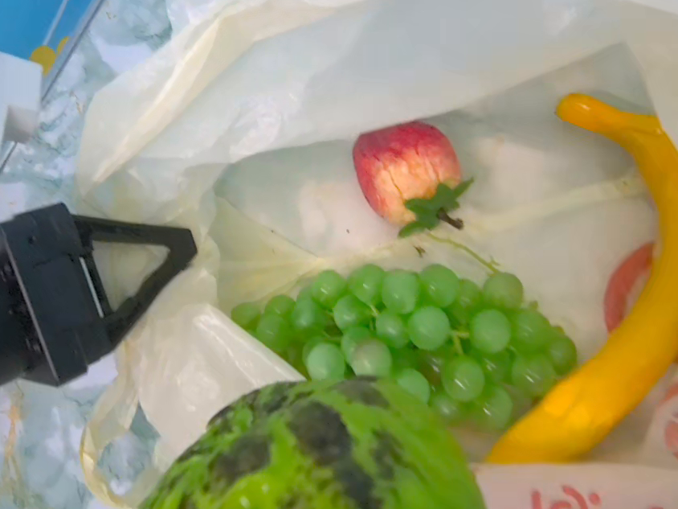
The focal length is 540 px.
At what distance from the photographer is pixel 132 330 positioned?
0.264 m

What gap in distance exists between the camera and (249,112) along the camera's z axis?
23.4 centimetres

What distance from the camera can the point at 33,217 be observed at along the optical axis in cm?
21.2

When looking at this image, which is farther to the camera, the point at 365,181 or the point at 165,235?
the point at 365,181

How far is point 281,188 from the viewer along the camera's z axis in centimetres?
34.3

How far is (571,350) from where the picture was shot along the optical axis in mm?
257

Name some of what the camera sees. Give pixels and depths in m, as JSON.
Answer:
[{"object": "yellow banana", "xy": [659, 288], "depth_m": 0.246}, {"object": "bumpy green fruit", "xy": [307, 497], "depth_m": 0.068}, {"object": "red apple-like fruit", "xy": [407, 167], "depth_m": 0.278}]

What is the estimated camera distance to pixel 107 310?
244 mm

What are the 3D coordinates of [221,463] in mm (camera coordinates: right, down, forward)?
(-17, 28, 75)

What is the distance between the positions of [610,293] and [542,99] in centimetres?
10.7

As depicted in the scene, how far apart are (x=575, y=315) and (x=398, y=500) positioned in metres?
0.233

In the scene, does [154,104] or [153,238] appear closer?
[154,104]

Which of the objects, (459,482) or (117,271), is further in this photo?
(117,271)

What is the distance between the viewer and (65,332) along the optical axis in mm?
211

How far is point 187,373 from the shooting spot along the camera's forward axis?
0.256m

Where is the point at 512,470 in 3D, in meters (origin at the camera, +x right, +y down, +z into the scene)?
(0.066, 0.078, 0.214)

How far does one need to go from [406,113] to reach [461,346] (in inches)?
4.05
